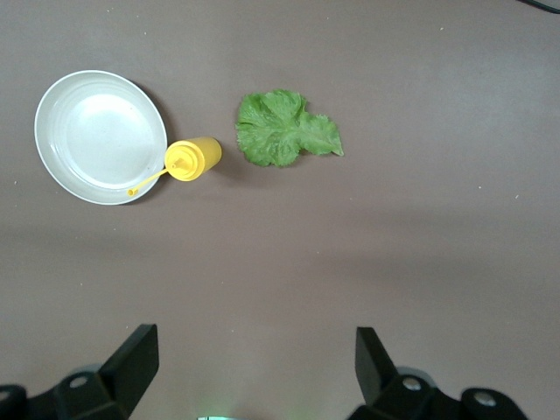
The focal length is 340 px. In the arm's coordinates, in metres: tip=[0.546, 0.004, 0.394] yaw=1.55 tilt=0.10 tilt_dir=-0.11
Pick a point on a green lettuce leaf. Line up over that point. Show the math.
Green lettuce leaf: pixel (275, 126)
Where the gripper would land: (275, 195)
Offset right in the image ~ 0.002 m
Offset up in the image ~ 0.108 m
Image right, in the arm's axes = (cos(yaw), sin(yaw)) = (cos(1.55), sin(1.55)) = (0.021, 1.000)
Image up, in the arm's axes = (-sin(yaw), cos(yaw)) = (-1.000, 0.021)
Move = offset right * image right + offset up * image up = 0.002 * (0.021, 1.000) + 0.108 * (-1.000, 0.021) = (-0.108, 0.004) m
Target = tip + move = (0.546, 0.004) + (-0.108, 0.004) = (0.438, 0.008) m
Distance to move = sqrt((-0.108)**2 + 0.004**2) = 0.108 m
Lined up to begin with (within 0.02 m)? 0.108 >= 0.02, so no
